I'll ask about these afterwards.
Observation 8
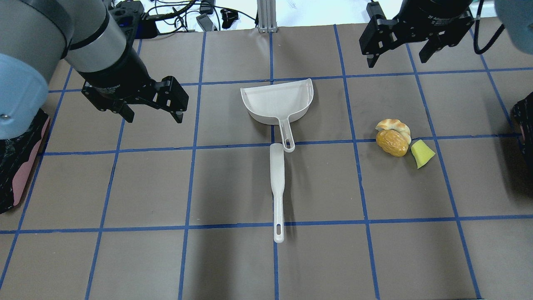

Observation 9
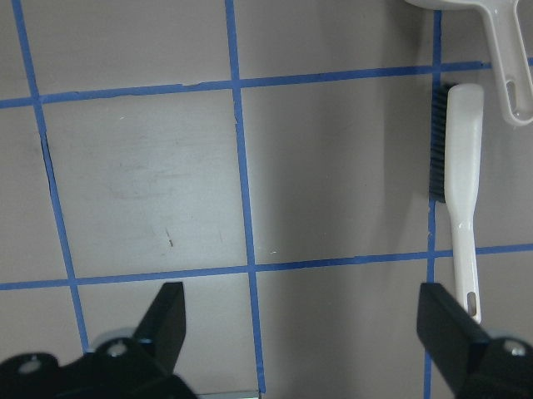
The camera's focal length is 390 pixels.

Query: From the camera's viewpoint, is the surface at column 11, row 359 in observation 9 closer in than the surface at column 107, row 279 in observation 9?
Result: yes
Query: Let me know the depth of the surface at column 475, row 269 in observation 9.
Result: around 44.6 cm
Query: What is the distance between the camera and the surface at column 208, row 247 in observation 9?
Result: around 51.2 cm
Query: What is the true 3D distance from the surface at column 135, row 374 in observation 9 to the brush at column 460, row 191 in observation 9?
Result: around 43.4 cm
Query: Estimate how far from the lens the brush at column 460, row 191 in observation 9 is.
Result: around 44.2 cm
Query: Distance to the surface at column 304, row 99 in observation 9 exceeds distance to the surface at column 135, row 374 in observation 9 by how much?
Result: around 38.6 cm
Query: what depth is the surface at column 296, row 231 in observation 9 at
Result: around 51.0 cm
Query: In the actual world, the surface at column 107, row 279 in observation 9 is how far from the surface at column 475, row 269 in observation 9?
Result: around 45.8 cm
